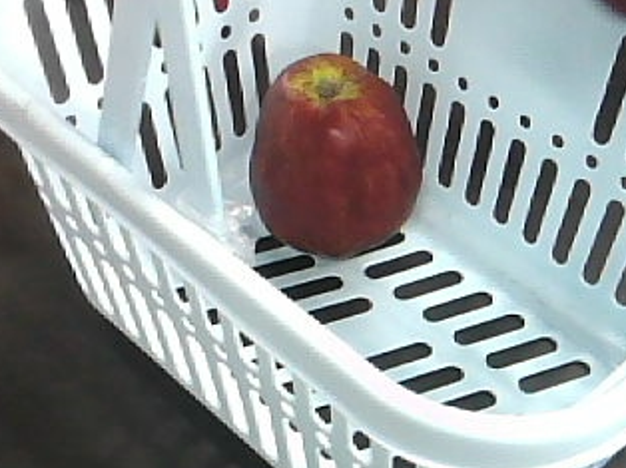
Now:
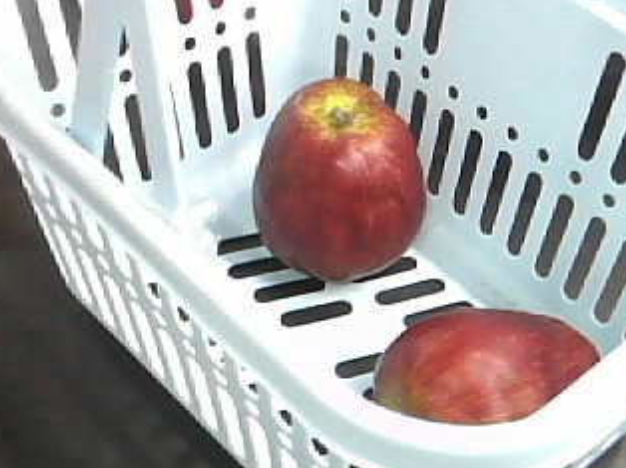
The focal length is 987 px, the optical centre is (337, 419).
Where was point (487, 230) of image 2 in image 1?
[502, 219]
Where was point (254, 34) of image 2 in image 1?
[258, 36]
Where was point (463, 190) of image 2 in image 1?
[476, 180]
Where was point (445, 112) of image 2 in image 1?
[455, 104]
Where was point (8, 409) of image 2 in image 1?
[24, 414]
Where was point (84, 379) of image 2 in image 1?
[99, 383]
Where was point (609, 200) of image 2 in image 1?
out of view
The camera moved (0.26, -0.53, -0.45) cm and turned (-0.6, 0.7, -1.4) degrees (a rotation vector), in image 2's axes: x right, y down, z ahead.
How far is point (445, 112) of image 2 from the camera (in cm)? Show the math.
Match in image 1: (455, 104)
Lens distortion: small
Without the rotation = (455, 104) rotated by (0.6, -0.7, 1.4) degrees = (451, 96)
Parallax in y = 96 - 112 = -16 px
Pixels from centre = 96 - 419 = -323 px
Depth = (focal length × move down - pixels from centre × move ahead) / parallax = (987 × (-0.53) - (-323) × (-0.45)) / (-16) = (-523.11 - 145.35) / (-16) = -668.46 / (-16) = 41.8 cm
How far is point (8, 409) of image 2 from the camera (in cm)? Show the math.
Match in image 1: (24, 414)
Lens distortion: small
Without the rotation = (24, 414) rotated by (0.6, -0.7, 1.4) degrees = (11, 396)
Parallax in y = 396 - 409 = -13 px
Pixels from centre = 396 - 419 = -23 px
Depth = (focal length × move down - pixels from centre × move ahead) / parallax = (987 × (-0.53) - (-23) × (-0.45)) / (-13) = (-523.11 - 10.35) / (-13) = -533.46 / (-13) = 41.0 cm
